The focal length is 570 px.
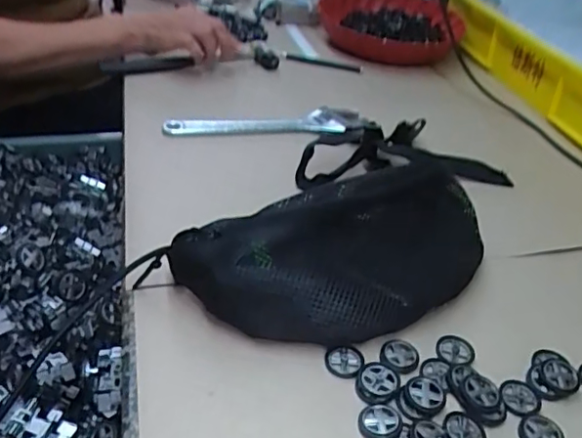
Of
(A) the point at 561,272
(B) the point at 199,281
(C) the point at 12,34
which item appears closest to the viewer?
(B) the point at 199,281

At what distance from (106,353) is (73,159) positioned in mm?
330

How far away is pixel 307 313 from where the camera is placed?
0.399 metres

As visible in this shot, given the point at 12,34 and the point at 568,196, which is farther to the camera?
the point at 12,34

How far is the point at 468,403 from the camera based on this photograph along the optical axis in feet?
1.234

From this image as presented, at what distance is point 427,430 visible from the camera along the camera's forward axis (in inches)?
14.08

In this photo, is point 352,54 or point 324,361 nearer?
point 324,361

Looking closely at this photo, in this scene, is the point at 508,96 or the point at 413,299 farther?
the point at 508,96

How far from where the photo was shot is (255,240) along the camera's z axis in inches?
15.78

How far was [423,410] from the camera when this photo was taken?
369 mm

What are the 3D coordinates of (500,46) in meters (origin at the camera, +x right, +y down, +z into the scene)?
(0.329, -0.271, 0.889)

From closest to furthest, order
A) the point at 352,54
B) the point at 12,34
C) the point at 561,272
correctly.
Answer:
the point at 561,272 → the point at 12,34 → the point at 352,54

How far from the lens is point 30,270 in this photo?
476 mm

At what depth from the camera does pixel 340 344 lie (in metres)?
0.407

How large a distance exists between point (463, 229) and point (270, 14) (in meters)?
0.683

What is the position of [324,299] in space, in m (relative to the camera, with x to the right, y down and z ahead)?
(0.024, 0.057, 0.403)

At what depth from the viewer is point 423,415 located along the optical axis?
36.6 cm

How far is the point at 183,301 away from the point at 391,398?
0.170 m

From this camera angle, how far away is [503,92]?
0.821 metres

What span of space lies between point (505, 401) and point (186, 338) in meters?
0.227

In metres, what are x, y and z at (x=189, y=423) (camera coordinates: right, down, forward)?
(-0.064, 0.129, 0.358)

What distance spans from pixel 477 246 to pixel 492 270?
0.025m

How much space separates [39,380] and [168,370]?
0.364 ft
